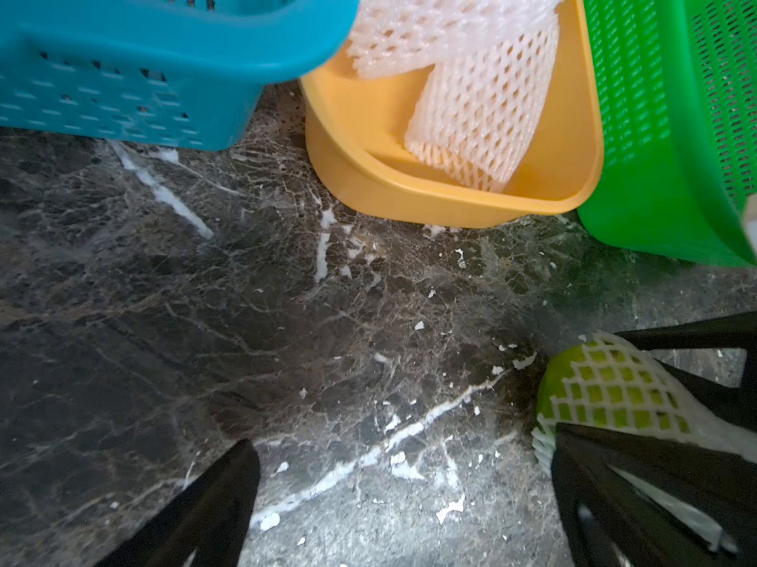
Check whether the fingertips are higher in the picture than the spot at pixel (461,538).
Yes
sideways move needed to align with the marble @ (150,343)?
10.8 centimeters left
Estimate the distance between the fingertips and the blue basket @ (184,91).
Approximately 12.5 centimeters
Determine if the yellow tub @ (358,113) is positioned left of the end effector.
Yes
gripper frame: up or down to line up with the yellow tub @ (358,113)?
Up
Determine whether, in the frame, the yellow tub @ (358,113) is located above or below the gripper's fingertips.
Above
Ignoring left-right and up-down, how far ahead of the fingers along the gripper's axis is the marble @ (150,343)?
Approximately 4.8 centimeters
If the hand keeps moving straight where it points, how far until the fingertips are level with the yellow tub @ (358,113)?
Approximately 15.0 centimeters
